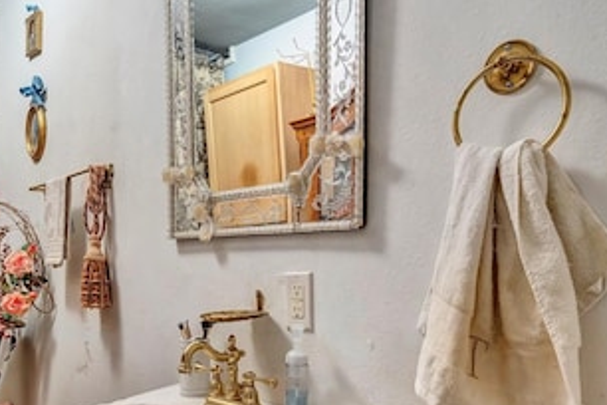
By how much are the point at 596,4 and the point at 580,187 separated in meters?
0.25

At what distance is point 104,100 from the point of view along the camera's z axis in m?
1.77

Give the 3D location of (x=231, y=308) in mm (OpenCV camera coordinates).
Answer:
(-175, 256, 1280)

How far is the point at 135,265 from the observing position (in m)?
1.57

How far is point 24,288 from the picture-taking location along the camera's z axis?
6.26 ft

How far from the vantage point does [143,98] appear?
63.0 inches

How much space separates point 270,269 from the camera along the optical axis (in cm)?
121

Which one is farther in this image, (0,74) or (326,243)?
(0,74)

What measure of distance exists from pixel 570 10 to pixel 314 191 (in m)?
0.52

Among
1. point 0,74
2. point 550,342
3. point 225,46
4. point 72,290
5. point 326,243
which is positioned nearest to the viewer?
point 550,342

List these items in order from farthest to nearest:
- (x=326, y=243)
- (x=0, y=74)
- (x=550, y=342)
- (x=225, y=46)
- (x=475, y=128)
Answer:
1. (x=0, y=74)
2. (x=225, y=46)
3. (x=326, y=243)
4. (x=475, y=128)
5. (x=550, y=342)

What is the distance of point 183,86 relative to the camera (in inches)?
57.5

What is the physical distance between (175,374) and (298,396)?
51 cm

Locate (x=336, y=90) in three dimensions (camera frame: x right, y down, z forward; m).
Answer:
(0.06, -0.21, 1.11)

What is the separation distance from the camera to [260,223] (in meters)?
1.23

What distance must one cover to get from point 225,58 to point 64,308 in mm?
1100

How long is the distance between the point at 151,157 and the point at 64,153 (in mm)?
586

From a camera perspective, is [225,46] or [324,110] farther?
[225,46]

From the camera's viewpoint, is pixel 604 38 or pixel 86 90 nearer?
pixel 604 38

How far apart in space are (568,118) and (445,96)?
0.67ft

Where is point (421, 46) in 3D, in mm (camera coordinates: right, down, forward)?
(200, -261, 1018)

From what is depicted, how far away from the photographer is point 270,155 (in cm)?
125

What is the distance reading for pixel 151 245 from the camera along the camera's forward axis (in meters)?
1.52
